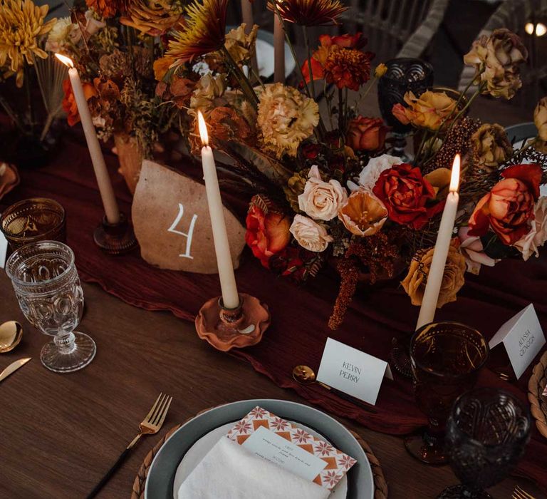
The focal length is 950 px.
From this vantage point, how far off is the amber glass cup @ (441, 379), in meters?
1.09m
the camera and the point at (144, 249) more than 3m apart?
no
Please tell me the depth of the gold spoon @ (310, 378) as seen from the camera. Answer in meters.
1.28m
